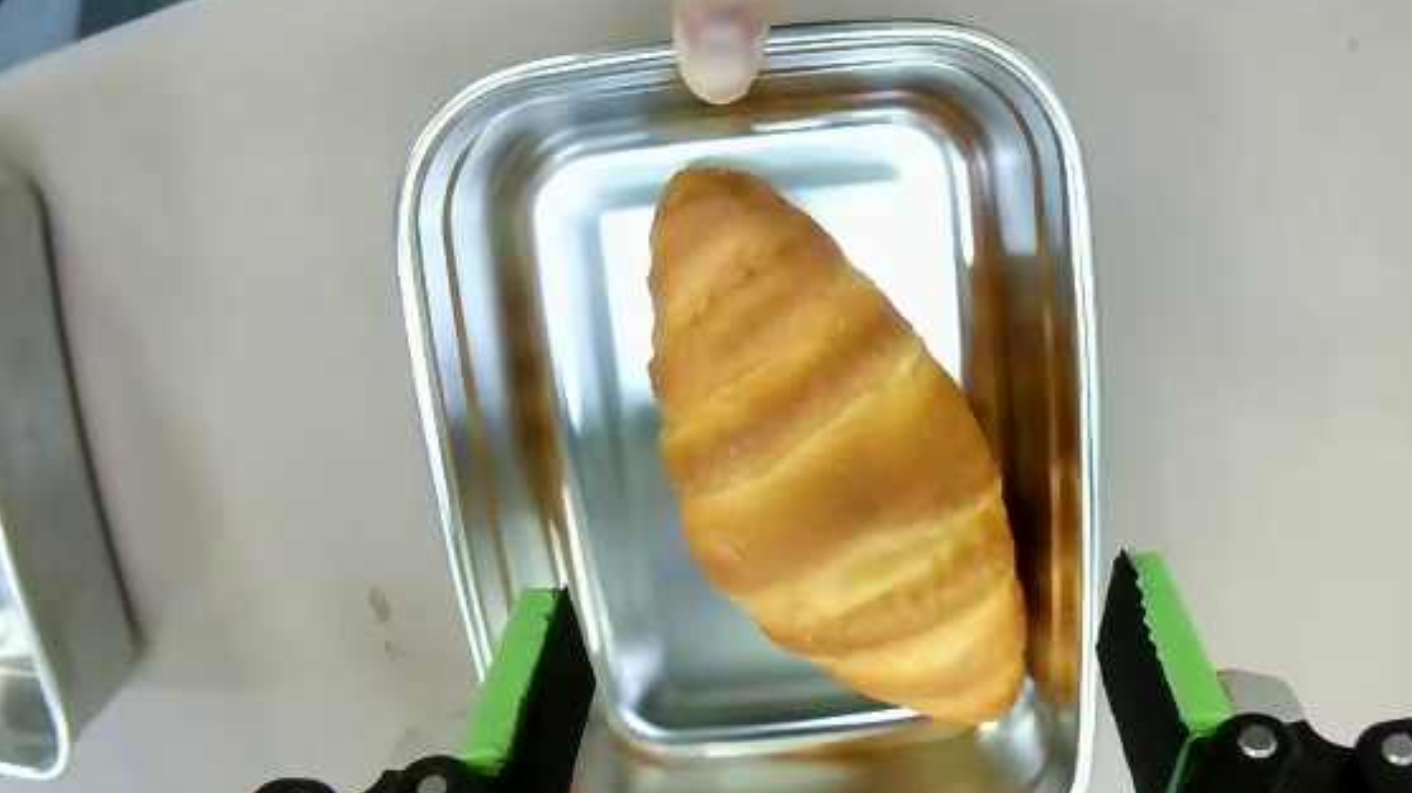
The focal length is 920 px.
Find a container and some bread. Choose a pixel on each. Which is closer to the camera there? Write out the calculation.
Container: pixel (738, 773), depth ≈ 22.5 cm
Bread: pixel (830, 464), depth ≈ 17.8 cm
Depths: 17.8 < 22.5
Answer: bread
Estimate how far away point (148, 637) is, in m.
0.237
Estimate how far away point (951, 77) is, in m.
0.168
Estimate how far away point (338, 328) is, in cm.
21.9
